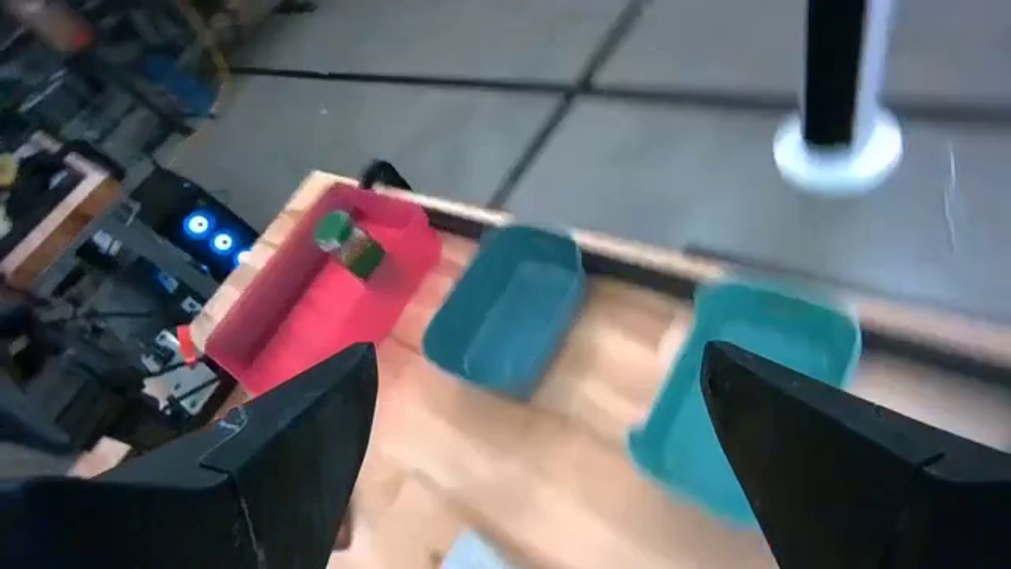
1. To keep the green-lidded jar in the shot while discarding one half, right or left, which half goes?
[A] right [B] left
[A] right
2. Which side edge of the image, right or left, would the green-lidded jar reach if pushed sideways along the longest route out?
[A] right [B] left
[A] right
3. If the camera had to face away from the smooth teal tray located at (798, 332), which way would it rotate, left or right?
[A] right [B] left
[B] left
